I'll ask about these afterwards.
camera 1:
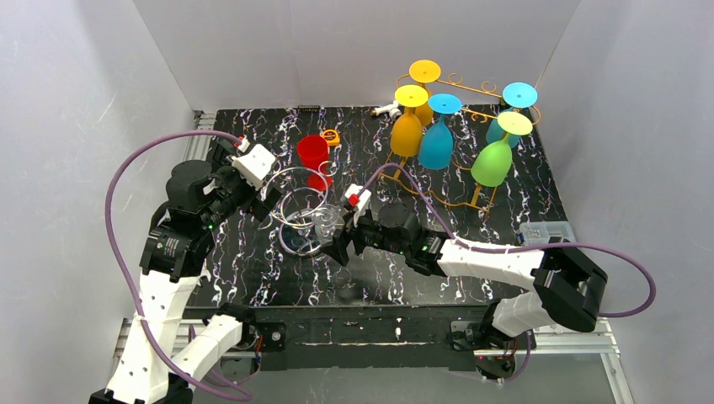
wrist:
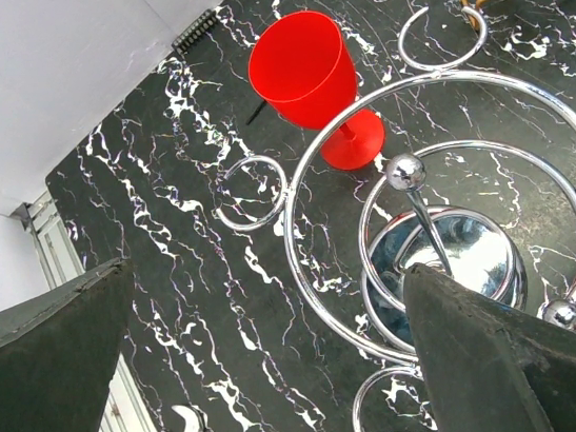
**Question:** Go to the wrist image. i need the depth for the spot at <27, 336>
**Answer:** 0.085 metres

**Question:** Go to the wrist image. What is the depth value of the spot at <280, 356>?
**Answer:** 0.474 metres

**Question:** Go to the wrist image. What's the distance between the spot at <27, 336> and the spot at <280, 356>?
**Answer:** 0.409 metres

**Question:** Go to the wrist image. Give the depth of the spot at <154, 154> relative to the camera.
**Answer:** 0.624 metres

